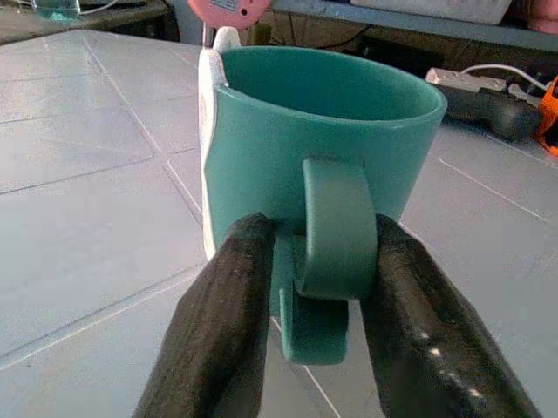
Who is nearer to the camera, point <82, 321> or point <389, 252>? Reply in plain English.
=> Point <389, 252>, I think.
Measure point <430, 119> to point <82, 321>, straight line. A rough figure will do. Reply in plain English.
=> Approximately 15 cm.
what is distance of point <430, 119> to the camera
A rough figure will do. Reply in plain English.
=> Roughly 10 cm from the viewpoint.
Judging from the image, how far is point <389, 252> from point <399, 190>? A rough figure will do. Reply in plain English.
=> The distance is about 5 cm.
which of point <399, 190> and point <370, 249> does the camera see from farther away
Reply in plain English.
=> That's point <399, 190>.
